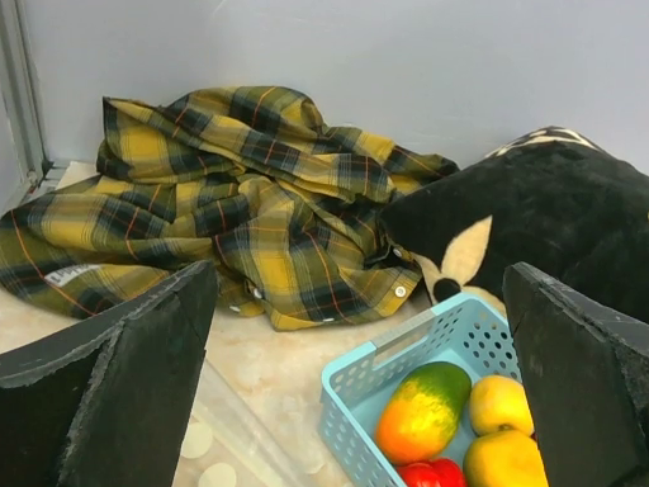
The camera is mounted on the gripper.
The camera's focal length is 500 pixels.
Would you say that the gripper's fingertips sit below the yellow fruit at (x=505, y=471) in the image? no
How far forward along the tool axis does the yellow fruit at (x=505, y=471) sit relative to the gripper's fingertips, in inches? 0.6 in
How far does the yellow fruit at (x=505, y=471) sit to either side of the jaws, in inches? right: 4.7 in
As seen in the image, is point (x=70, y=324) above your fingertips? no
